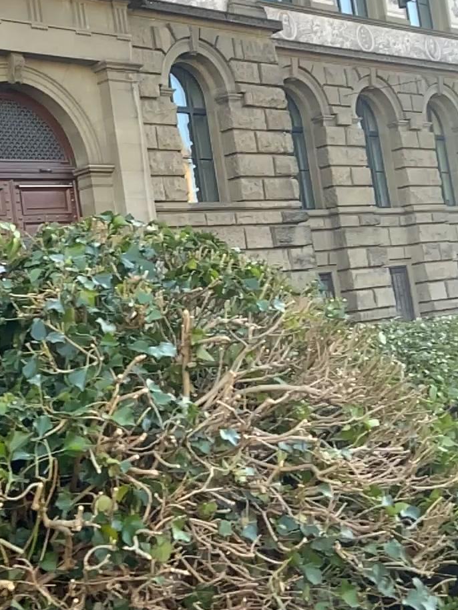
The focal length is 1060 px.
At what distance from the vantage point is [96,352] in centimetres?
267

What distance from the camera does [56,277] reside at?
9.41 ft

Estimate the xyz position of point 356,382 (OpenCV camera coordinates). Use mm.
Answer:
(387, 235, 3302)

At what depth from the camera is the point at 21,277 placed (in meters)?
2.93

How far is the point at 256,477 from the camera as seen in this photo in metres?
2.77

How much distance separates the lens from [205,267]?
3326 mm

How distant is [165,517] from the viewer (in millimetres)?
2507

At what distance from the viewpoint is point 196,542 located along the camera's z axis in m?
2.54

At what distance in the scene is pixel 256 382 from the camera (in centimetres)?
304

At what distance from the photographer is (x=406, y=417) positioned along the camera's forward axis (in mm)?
3378
